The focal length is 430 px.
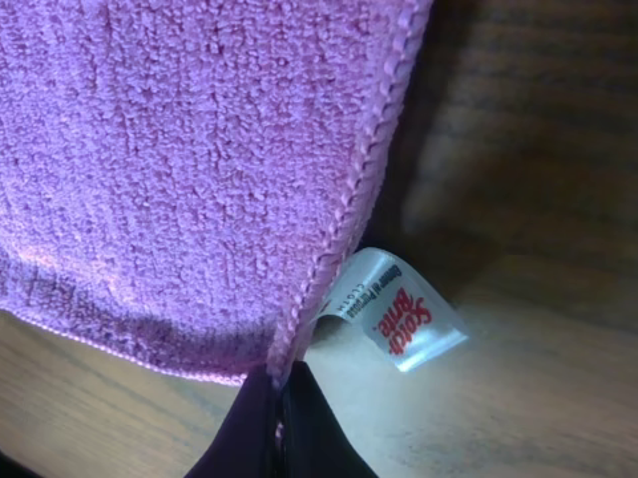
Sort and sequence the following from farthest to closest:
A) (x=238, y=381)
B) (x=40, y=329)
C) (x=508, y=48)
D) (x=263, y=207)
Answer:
(x=40, y=329)
(x=238, y=381)
(x=263, y=207)
(x=508, y=48)

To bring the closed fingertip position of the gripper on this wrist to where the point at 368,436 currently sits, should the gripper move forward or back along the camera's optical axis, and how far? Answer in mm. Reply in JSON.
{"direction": "forward", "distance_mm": 26}

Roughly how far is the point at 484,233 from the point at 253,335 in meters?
0.060

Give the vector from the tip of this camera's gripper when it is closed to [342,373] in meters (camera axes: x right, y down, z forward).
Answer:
(0.016, 0.000, 0.018)

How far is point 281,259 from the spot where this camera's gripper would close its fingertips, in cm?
3.0

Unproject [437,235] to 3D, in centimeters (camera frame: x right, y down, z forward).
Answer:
(2.3, -0.1, 8.6)

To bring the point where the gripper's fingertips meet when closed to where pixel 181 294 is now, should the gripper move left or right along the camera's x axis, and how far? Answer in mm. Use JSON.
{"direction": "left", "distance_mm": 26}

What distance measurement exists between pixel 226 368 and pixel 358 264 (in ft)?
0.162

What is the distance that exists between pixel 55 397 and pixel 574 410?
19.8 centimetres

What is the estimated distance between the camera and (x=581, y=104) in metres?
0.068

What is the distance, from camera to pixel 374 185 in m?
0.082

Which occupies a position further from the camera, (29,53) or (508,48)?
(29,53)

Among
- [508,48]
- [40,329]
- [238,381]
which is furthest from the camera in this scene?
[40,329]

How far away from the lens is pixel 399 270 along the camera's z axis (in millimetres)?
89

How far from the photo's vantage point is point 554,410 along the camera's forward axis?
0.315 feet

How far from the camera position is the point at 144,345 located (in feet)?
0.401

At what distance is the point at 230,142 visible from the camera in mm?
87

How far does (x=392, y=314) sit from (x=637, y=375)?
0.045 meters

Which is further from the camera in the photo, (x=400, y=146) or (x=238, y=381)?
(x=238, y=381)

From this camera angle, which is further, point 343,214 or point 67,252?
point 67,252

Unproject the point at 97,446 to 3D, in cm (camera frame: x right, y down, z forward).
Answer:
(-10.4, 9.8, 19.2)

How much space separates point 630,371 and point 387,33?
0.249ft

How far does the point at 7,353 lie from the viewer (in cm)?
18.1

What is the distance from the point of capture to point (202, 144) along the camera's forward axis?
0.293 ft

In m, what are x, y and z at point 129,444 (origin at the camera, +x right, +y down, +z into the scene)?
(-0.082, 0.089, 0.178)

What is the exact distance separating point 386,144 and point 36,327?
156mm

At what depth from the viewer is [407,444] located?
117 mm
